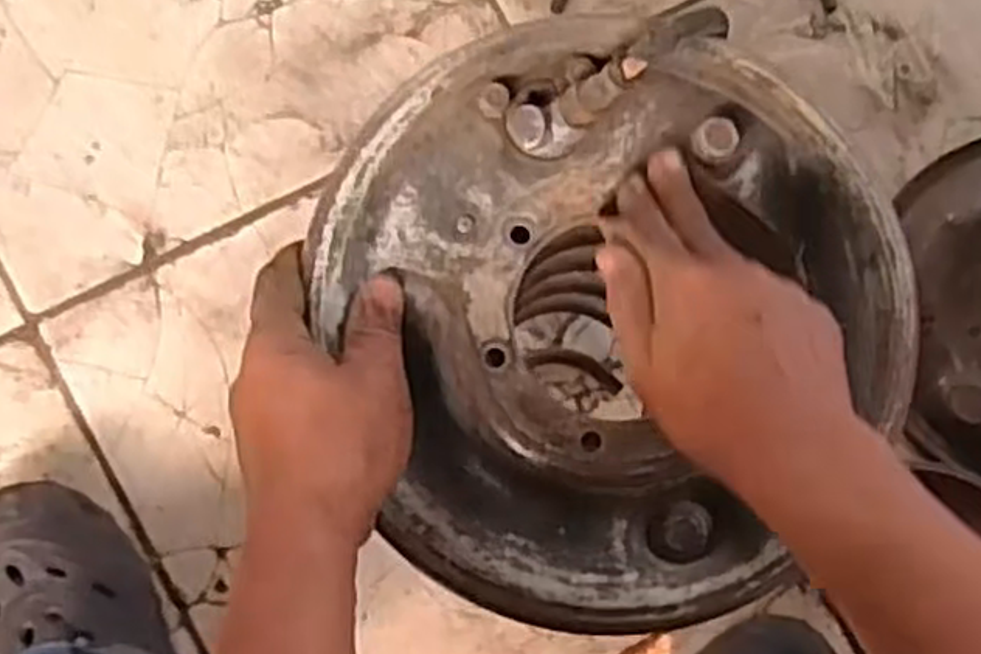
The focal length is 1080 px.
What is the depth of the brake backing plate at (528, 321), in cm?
48.0
